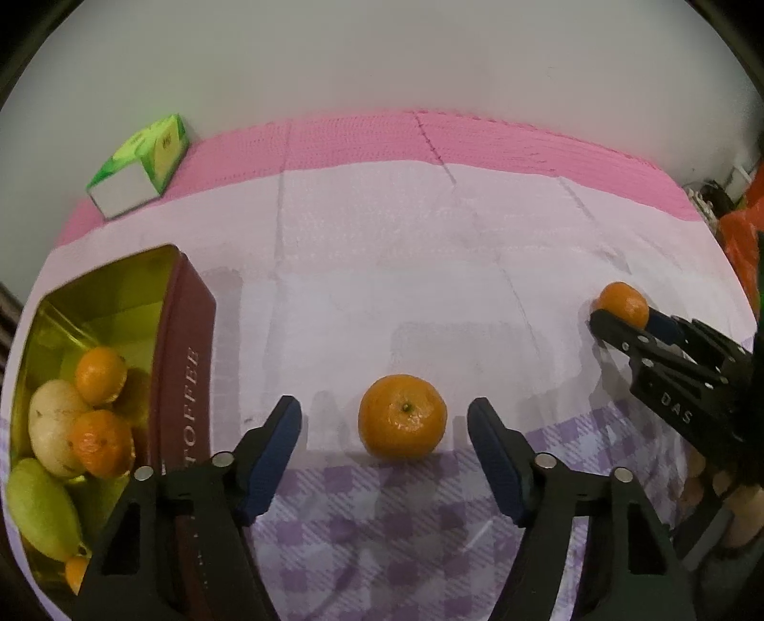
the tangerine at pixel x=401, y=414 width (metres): 0.038
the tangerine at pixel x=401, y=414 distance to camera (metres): 0.115
